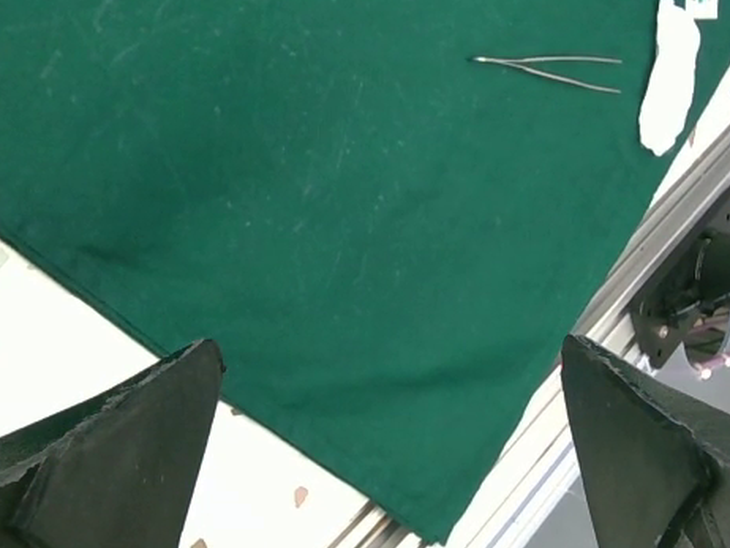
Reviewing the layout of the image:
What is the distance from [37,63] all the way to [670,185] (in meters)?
0.435

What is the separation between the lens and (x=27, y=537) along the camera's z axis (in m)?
0.080

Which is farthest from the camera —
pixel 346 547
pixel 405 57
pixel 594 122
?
pixel 594 122

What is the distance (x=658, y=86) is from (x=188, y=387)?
41.1 cm

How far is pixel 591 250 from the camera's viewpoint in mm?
411

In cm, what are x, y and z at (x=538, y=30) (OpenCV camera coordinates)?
(10.2, -14.4, 35.0)

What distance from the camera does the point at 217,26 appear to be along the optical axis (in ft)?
0.808

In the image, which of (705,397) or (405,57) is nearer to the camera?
(405,57)

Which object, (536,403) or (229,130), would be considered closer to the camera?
(229,130)

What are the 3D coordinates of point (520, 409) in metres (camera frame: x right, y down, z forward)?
(0.098, 0.085, 0.385)

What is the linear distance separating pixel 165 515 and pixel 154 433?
1.7 cm

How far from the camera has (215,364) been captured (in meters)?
0.151

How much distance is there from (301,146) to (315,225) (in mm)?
36

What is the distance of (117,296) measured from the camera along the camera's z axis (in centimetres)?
24.1

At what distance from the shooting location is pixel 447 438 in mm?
350

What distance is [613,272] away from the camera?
0.440m

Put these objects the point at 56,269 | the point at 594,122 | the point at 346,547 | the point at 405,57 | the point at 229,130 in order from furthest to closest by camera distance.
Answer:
1. the point at 594,122
2. the point at 346,547
3. the point at 405,57
4. the point at 229,130
5. the point at 56,269

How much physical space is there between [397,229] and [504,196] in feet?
0.266

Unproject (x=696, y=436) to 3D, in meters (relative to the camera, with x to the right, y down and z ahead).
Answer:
(0.046, 0.023, 0.083)

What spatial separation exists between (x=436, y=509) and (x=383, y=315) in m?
0.122

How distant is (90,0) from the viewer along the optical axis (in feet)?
0.724

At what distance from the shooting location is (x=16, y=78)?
21.2cm

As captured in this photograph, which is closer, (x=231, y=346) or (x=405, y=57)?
(x=231, y=346)
